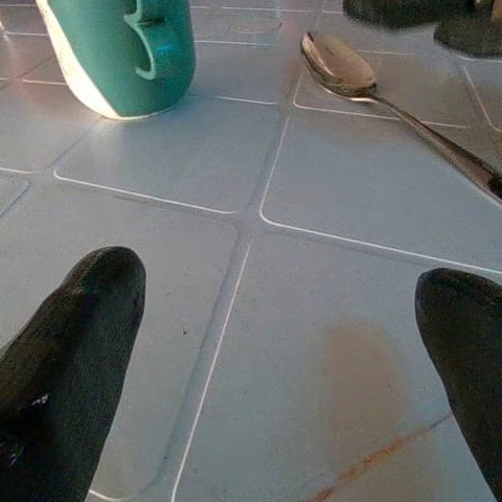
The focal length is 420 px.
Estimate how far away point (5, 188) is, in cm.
20.0
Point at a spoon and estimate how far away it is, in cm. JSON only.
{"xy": [337, 67], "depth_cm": 24.4}
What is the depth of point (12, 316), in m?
0.14
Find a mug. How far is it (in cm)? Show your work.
Location: (123, 51)
Edges: (58, 59), (195, 59)
Span in pixels = 195 - 58 = 137 px
Real span ≈ 7.4 cm
Depth = focal length × real span / span in pixels = 420 × 7.4 / 137 = 22.7 cm
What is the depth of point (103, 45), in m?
0.20
